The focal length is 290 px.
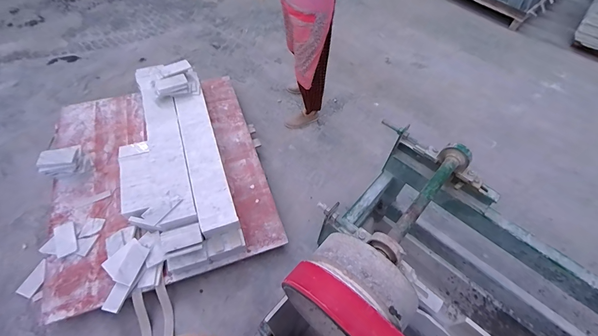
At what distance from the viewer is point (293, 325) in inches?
38.98

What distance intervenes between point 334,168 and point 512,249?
910mm

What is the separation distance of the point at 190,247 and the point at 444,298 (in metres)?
1.13

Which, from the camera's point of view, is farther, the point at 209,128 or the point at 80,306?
the point at 209,128

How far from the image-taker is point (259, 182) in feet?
4.94

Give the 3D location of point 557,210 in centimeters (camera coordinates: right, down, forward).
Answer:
(141.4, 23.5, 161.0)

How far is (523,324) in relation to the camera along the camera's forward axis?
129.7cm

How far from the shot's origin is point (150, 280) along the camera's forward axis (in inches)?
47.13

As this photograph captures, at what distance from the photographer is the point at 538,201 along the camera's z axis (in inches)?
65.66

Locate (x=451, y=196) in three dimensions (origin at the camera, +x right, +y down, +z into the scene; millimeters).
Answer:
(545, 103, 1051)

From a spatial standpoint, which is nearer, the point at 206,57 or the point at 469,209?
the point at 469,209

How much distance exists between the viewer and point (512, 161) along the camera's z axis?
5.736 feet

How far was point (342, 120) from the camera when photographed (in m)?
1.90

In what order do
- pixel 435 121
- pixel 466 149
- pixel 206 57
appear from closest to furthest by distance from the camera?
pixel 466 149 < pixel 435 121 < pixel 206 57

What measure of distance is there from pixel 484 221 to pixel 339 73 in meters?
1.47

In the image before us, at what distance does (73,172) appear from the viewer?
1.41 m

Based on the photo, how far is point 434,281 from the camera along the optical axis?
54.59 inches

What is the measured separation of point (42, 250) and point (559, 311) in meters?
2.29

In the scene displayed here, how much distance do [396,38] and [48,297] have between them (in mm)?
2754

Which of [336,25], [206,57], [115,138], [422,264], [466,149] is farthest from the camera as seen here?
[336,25]

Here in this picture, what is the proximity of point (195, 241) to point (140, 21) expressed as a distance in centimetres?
208.8

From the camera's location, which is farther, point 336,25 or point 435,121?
point 336,25

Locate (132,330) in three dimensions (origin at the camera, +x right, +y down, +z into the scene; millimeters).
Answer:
(-698, 681, 1232)
